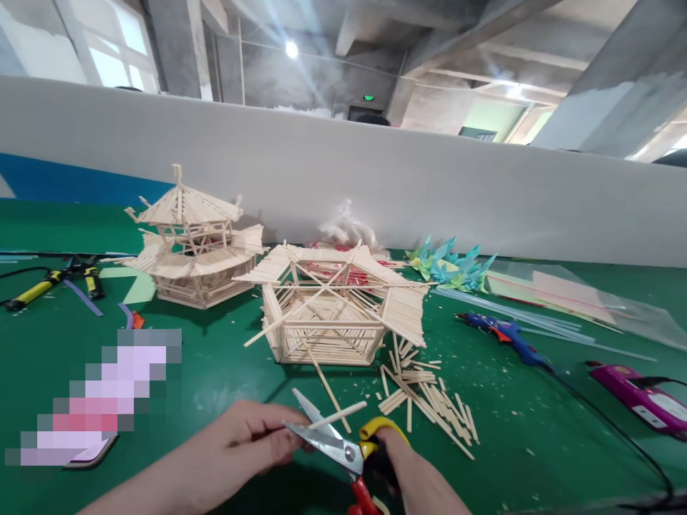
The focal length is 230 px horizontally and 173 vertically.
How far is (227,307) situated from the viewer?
0.403 m

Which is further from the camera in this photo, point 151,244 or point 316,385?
point 151,244

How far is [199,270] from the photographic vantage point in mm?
325

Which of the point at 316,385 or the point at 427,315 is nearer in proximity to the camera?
the point at 316,385

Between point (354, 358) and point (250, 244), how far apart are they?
32.8cm

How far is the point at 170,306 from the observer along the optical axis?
0.383 meters

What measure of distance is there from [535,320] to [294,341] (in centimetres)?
53.7

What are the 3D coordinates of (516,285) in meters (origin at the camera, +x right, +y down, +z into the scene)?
(0.479, 0.104, 0.680)

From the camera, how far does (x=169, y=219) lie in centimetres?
29.8

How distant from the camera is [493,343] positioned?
1.488ft

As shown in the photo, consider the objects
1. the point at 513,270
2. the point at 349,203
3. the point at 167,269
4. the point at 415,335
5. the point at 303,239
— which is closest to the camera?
the point at 415,335

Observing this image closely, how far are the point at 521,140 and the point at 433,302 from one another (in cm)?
847.4

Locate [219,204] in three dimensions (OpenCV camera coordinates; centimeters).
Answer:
(-20.4, -11.6, 35.4)

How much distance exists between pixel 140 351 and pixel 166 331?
41mm

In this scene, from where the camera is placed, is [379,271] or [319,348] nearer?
[319,348]

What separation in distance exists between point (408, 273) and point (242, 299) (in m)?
0.430

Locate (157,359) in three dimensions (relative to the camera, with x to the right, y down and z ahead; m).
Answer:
(-0.259, 0.190, 0.296)

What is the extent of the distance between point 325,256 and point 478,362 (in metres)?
0.353

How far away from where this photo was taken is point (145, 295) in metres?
0.391

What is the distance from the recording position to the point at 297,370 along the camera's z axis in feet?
1.065

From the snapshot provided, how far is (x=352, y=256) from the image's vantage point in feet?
1.436

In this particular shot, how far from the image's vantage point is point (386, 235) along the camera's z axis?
70.0 centimetres

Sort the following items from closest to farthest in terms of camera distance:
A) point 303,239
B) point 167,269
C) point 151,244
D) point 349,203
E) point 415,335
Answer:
point 415,335
point 167,269
point 151,244
point 349,203
point 303,239
